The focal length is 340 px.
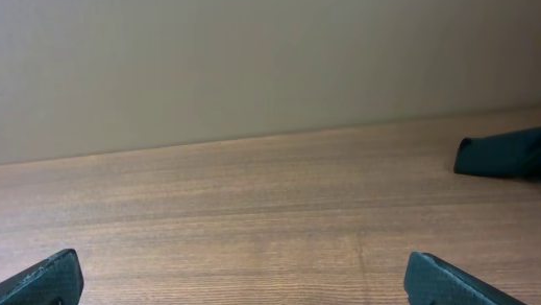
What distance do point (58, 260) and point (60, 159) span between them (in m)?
0.700

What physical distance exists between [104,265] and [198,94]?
33.1cm

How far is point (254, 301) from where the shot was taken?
31.4 centimetres

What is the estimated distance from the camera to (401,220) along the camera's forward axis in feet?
1.273

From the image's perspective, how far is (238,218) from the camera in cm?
42.6

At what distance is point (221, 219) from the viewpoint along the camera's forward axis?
0.428m

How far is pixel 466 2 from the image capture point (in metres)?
0.527

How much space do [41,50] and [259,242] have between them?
51.7 cm

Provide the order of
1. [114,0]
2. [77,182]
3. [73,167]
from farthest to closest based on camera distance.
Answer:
[73,167] → [77,182] → [114,0]

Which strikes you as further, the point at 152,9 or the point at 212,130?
the point at 212,130

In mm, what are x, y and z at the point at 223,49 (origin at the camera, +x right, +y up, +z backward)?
(-80, 174, -564)

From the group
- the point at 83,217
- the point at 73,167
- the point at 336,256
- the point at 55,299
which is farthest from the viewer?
the point at 73,167

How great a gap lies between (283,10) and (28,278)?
53.3cm

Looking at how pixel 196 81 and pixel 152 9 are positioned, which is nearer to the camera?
pixel 152 9

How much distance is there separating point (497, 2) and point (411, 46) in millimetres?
134

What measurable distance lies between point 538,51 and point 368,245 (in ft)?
1.536

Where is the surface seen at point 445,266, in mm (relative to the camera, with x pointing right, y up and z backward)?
(42, -27, -83)

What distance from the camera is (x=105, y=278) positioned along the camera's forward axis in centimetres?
36.0

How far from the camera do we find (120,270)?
369 millimetres

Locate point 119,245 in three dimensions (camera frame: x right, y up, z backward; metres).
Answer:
(-0.185, -0.114, -0.406)

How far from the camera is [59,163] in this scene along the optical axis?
0.653m

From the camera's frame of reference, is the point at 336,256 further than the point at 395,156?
No

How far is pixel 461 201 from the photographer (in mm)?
405
